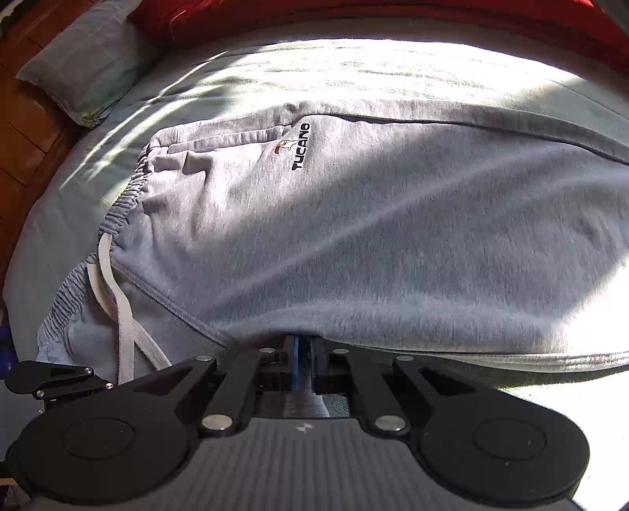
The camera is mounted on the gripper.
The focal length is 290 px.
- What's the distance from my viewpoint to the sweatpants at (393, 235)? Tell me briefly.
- 16.2 cm, roughly.
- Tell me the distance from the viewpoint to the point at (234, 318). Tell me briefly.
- 16.9 cm, roughly.
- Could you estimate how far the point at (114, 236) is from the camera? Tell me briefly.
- Maybe 26.5 cm.
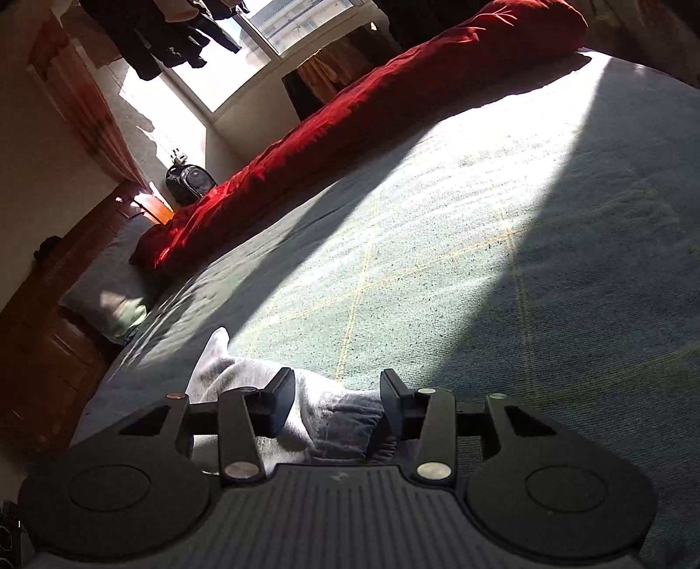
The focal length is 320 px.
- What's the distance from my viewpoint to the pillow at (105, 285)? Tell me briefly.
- 108.5 cm, roughly.
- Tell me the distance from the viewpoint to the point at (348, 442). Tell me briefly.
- 14.6 cm, roughly.
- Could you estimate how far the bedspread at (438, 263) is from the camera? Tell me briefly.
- Maybe 28.5 cm.
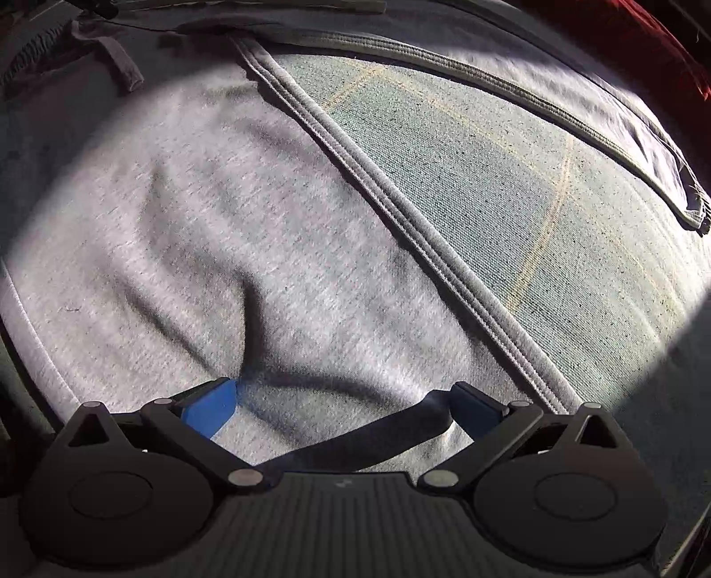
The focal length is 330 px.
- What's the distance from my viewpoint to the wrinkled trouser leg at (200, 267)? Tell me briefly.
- 14.6 cm, roughly.
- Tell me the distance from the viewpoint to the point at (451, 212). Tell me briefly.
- 17.1 cm, roughly.
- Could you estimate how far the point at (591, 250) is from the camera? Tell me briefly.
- Maybe 17.8 cm.
